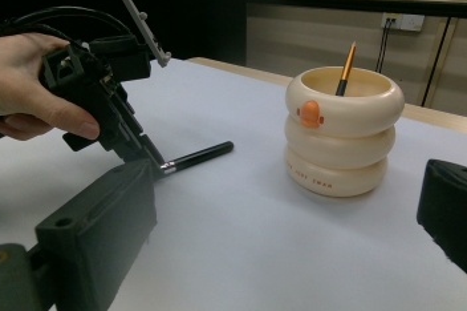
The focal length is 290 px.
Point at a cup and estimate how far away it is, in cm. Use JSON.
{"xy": [338, 126], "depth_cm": 22.4}
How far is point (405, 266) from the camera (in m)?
0.208
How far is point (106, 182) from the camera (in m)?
0.074
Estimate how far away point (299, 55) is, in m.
1.624
